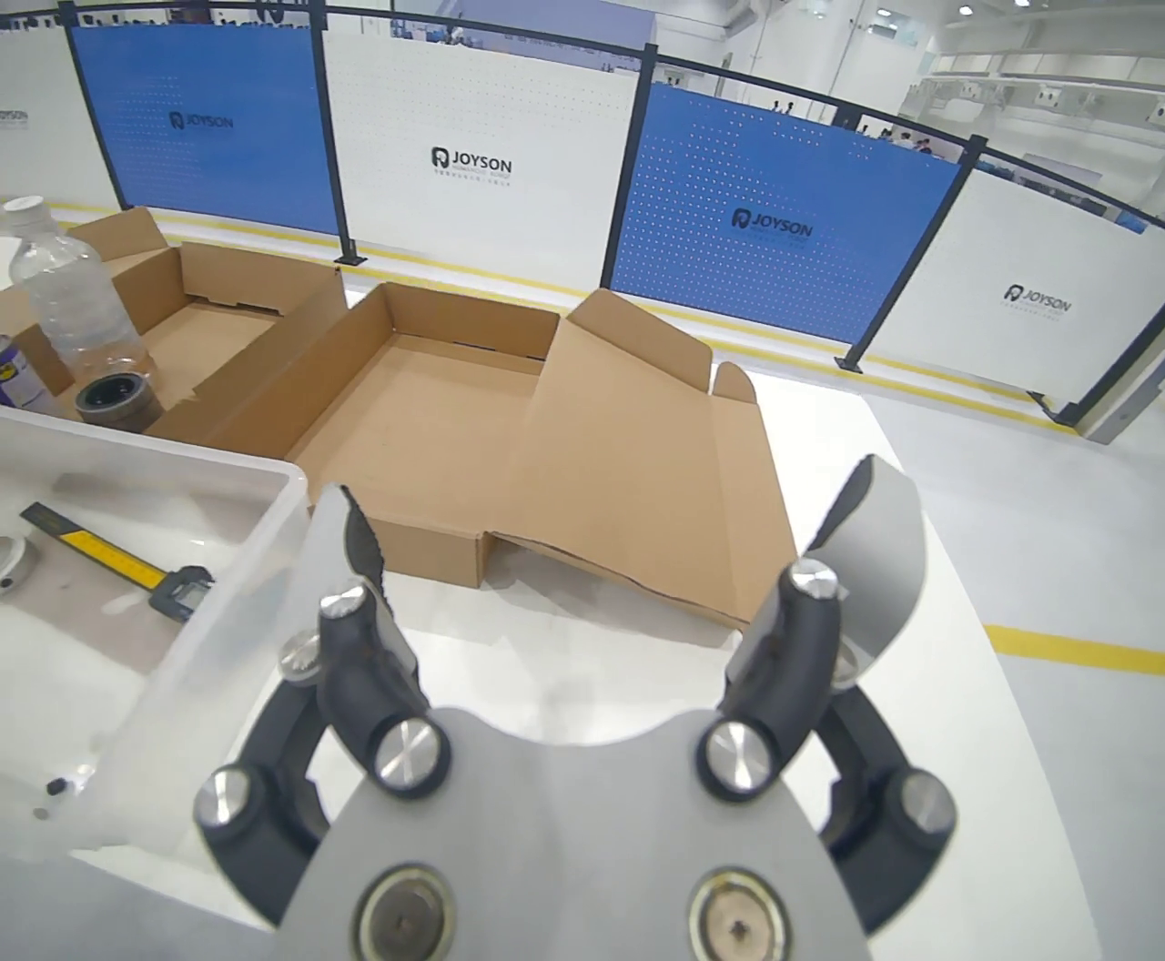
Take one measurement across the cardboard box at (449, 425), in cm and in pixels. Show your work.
Real size ~ 48.9 cm
Edges: (252, 396), (774, 473)
Apparent size = sqrt((774 - 252)**2 + (473 - 396)**2) = 528 px
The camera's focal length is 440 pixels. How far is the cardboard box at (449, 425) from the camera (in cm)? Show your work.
Depth = focal length * real size / apparent size = 440 * 48.9 / 528 = 40.8 cm
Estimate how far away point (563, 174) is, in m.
2.054
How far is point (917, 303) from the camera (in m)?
2.141
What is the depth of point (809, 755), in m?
0.275
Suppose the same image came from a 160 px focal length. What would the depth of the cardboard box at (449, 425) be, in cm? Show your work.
Depth = focal length * real size / apparent size = 160 * 48.9 / 528 = 14.8 cm
